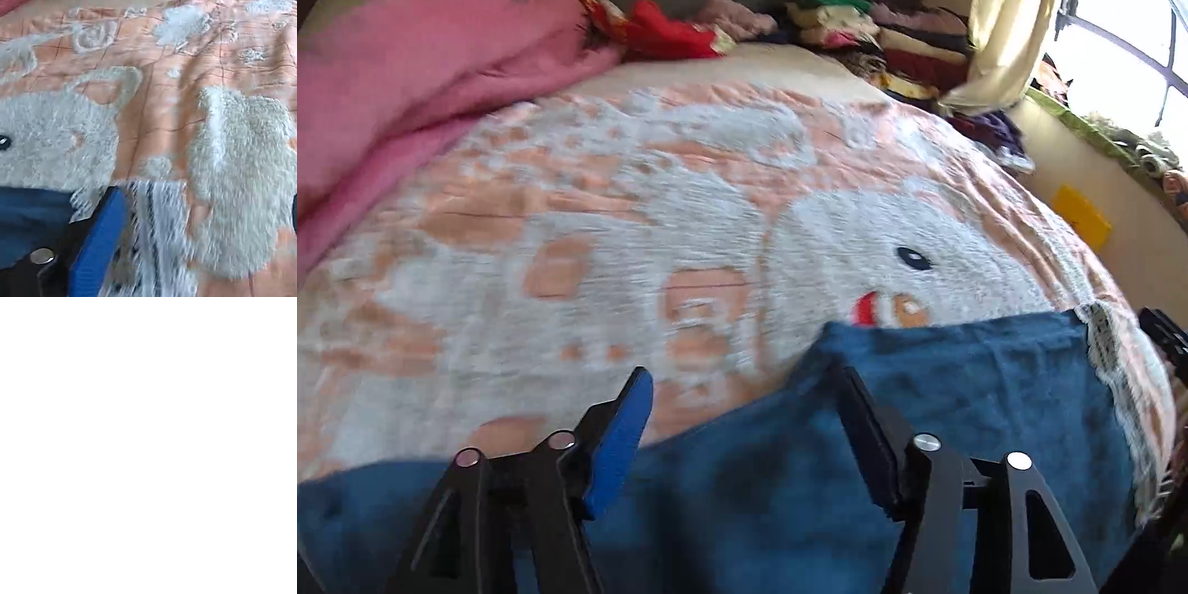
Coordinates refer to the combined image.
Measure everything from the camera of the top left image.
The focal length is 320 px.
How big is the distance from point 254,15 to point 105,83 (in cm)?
28.7

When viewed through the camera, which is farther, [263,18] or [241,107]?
[263,18]

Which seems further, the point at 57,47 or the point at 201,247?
the point at 57,47

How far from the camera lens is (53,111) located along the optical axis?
31.7 cm

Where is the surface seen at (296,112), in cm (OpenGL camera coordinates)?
(12.1, 2.8, -23.8)

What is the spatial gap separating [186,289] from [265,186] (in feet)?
0.286

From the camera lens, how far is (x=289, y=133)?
0.727ft

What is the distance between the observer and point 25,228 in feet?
0.587

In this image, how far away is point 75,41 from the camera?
0.451 meters

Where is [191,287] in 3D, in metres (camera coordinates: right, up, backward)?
(0.019, -0.071, -0.148)

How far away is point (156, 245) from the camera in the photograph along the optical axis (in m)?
0.149

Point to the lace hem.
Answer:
(150, 291)

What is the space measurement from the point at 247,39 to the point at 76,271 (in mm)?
377

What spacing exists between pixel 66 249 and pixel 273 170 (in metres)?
0.158

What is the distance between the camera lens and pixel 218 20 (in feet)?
1.511

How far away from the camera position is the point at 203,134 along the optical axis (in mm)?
233

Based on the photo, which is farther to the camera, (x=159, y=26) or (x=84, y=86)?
(x=159, y=26)

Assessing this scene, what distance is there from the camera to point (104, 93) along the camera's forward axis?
32.8 centimetres
